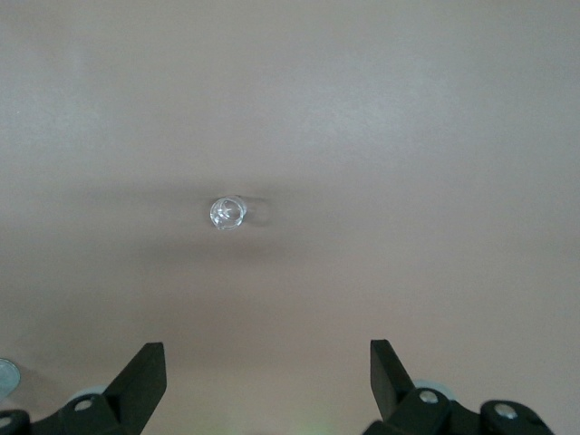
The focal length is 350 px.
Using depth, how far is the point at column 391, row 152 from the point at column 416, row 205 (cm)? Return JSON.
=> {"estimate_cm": 10.0}
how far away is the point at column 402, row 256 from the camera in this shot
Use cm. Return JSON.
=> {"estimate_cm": 61.5}
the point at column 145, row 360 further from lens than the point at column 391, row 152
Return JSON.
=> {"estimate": false}
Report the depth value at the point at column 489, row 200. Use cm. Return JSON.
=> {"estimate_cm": 59.3}
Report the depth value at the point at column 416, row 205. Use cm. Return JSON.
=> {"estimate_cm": 59.7}
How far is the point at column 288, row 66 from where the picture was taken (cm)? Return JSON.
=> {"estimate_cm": 55.7}
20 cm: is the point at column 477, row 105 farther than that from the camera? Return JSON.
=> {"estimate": true}
